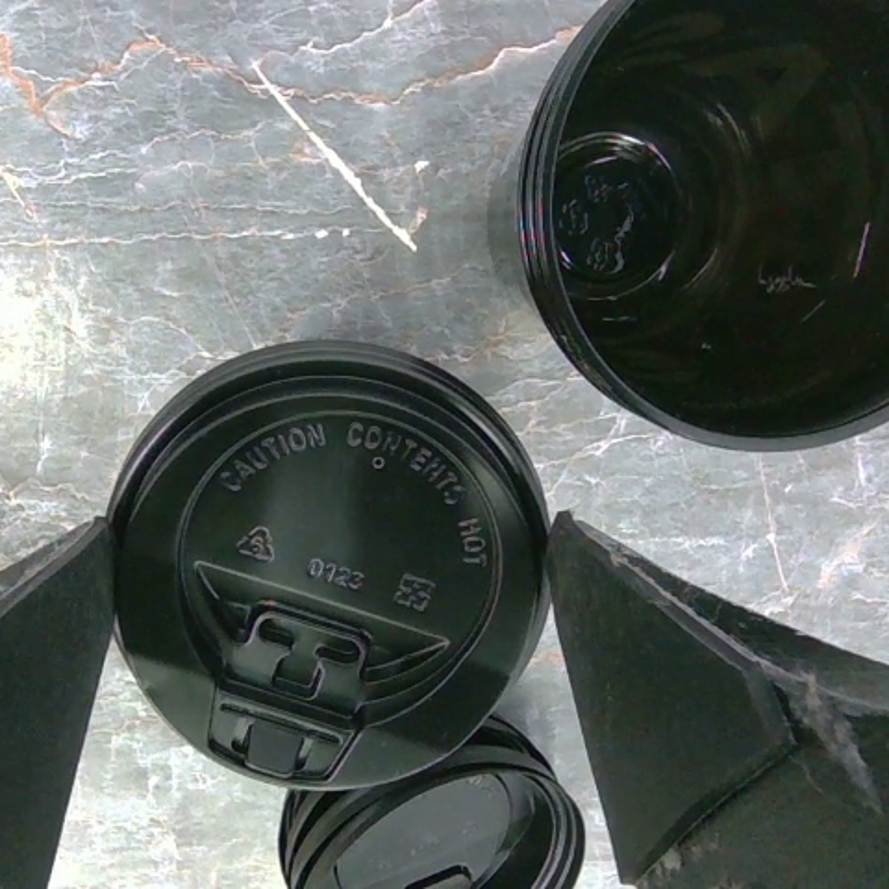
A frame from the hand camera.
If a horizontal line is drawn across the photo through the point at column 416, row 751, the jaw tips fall above it.
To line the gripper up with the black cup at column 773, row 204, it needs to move 10.7 cm right.
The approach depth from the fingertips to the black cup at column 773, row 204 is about 8.7 cm.
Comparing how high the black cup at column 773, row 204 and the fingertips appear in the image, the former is higher.
